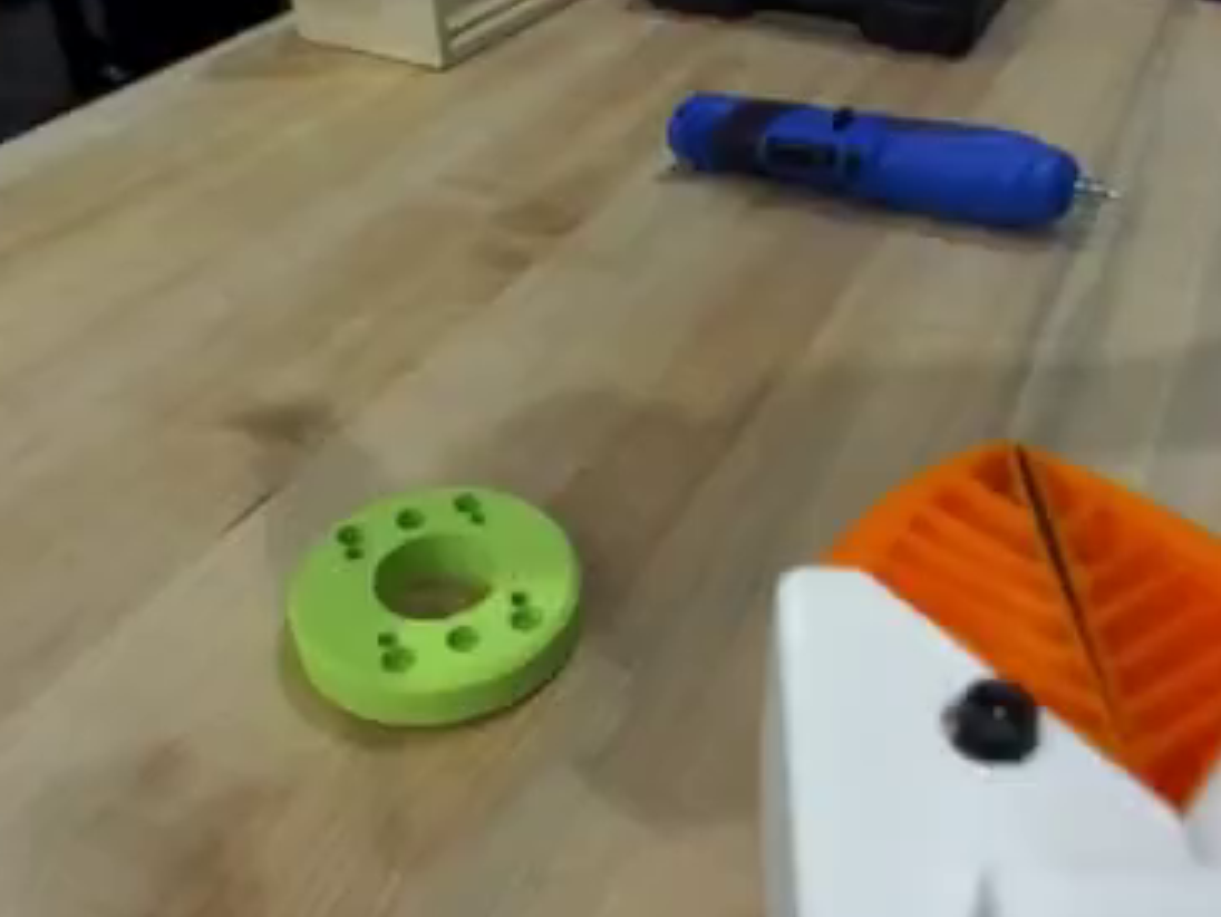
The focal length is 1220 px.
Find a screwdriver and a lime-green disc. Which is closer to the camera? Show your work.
Screwdriver: at (961, 172), depth ~ 58.3 cm
Lime-green disc: at (433, 590), depth ~ 39.0 cm
Compare the depths: 39.0 < 58.3
Closer: lime-green disc
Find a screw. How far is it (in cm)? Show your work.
Location: (988, 721)
Edges: (945, 721), (1035, 721)
Span in pixels = 1035 - 945 = 90 px
Physical span ~ 1.0 cm
Distance from the camera = focal length * physical span / span in pixels = 1220 * 1.0 / 90 = 13.6 cm
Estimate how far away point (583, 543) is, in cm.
41.7
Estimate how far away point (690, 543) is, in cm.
41.9
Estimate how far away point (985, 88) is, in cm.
74.9
